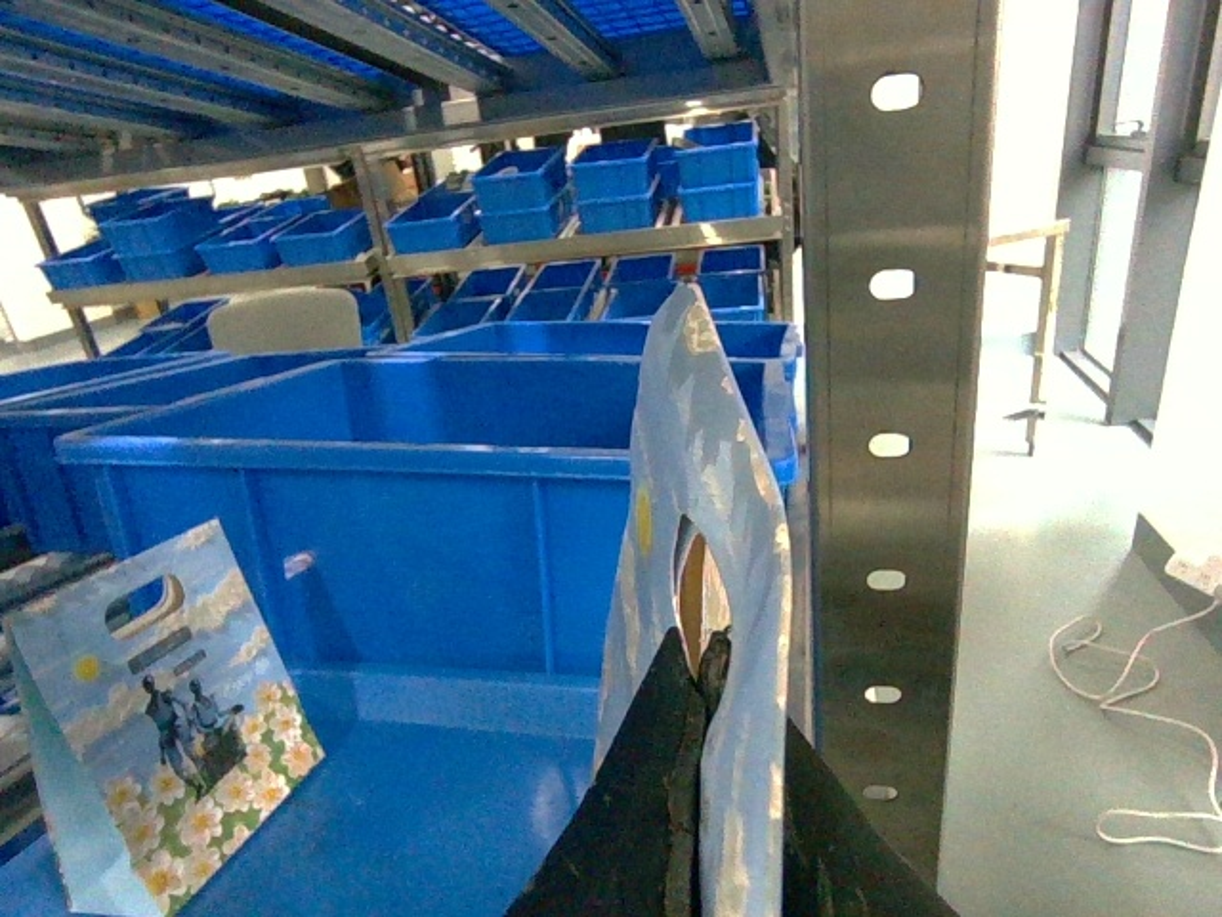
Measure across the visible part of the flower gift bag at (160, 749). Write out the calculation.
True size: about 15.6 cm
Opposite edges: (83, 579), (215, 870)
Size in the image = sqrt((215 - 83)^2 + (870 - 579)^2) = 320 px
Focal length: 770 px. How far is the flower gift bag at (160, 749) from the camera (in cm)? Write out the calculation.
Depth = focal length * true size / size in the image = 770 * 15.6 / 320 = 37.5 cm
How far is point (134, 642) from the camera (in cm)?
36.6
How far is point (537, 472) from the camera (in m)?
0.434
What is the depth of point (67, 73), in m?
0.727
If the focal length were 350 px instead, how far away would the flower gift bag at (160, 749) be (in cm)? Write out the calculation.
Depth = focal length * true size / size in the image = 350 * 15.6 / 320 = 17.1 cm
